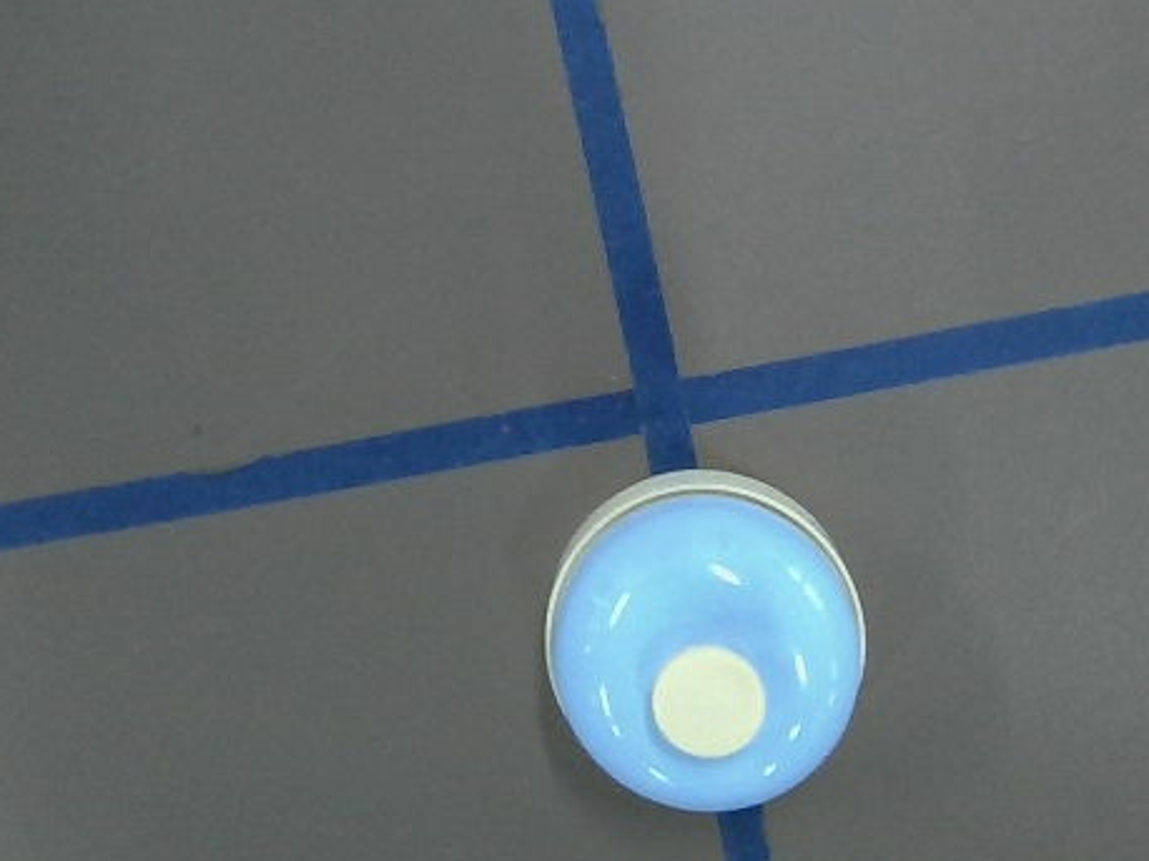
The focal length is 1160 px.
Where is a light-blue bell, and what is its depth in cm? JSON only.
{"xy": [703, 616], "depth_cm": 20.8}
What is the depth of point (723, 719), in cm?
20.1
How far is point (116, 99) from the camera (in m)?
0.243
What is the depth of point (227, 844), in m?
0.250
